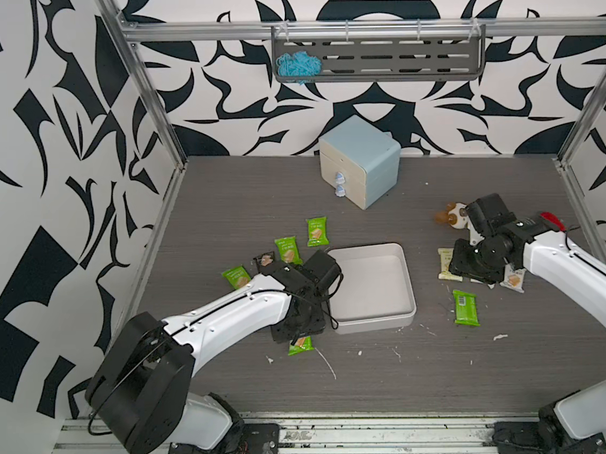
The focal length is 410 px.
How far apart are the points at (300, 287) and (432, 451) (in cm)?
42.7
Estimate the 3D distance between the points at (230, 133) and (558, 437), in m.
1.05
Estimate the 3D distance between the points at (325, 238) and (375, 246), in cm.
14.7
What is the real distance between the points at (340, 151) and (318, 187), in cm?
16.6
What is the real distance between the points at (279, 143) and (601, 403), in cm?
98.1
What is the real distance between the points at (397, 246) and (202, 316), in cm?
55.5
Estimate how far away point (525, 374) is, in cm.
84.6
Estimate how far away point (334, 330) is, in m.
0.88
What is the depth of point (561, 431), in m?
0.65
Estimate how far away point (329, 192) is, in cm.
113.7
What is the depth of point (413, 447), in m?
0.76
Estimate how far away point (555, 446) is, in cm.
66.6
